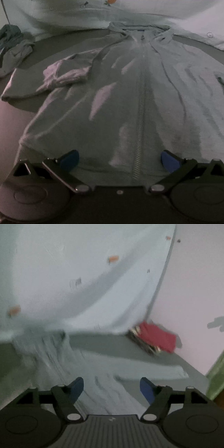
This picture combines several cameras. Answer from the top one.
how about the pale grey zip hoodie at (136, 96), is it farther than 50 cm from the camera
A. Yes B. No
B

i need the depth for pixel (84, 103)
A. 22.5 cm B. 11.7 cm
A

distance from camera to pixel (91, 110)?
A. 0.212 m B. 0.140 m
A

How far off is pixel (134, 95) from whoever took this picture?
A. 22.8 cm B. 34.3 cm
A

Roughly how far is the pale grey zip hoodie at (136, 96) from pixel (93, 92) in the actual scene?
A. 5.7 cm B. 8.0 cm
B

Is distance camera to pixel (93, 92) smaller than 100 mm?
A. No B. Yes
A

